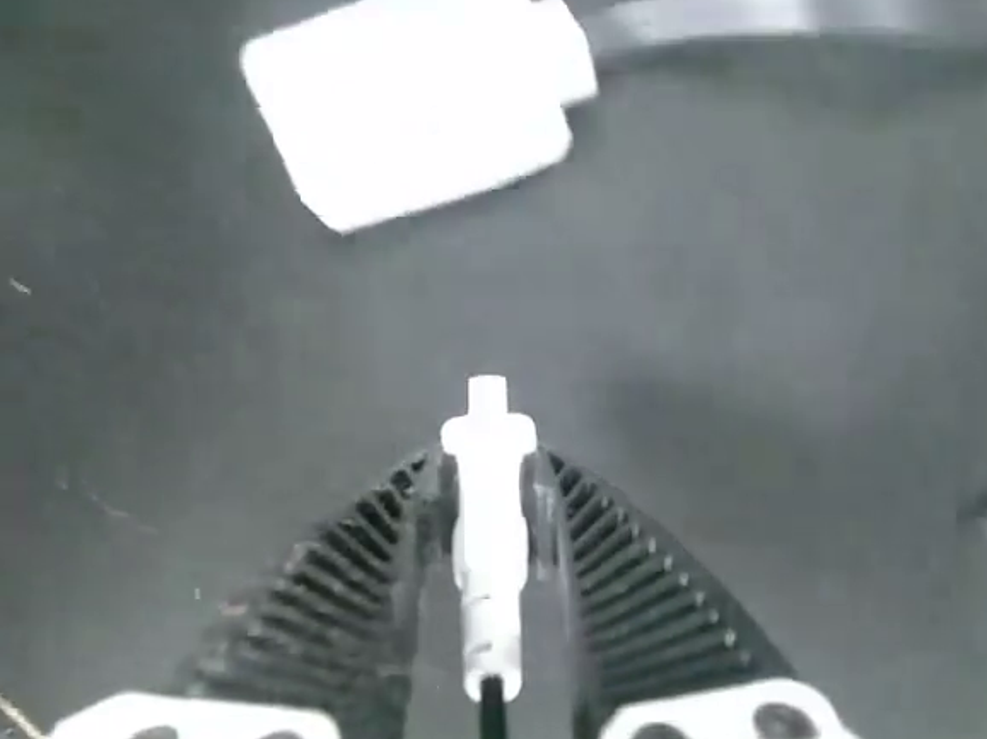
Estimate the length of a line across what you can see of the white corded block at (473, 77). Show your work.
Physical size ≈ 6.2 cm
Endpoints: (277, 149), (587, 36)
Size in the image = √((587 - 277)² + (149 - 36)²) = 330 px
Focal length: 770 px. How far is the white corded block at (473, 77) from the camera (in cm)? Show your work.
Depth = focal length × physical size / size in the image = 770 × 6.2 / 330 = 14.5 cm
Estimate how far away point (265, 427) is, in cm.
18.6
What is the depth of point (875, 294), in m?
0.17
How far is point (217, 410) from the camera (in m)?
0.18
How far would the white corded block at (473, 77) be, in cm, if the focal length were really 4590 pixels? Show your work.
Depth = focal length × physical size / size in the image = 4590 × 6.2 / 330 = 86.2 cm
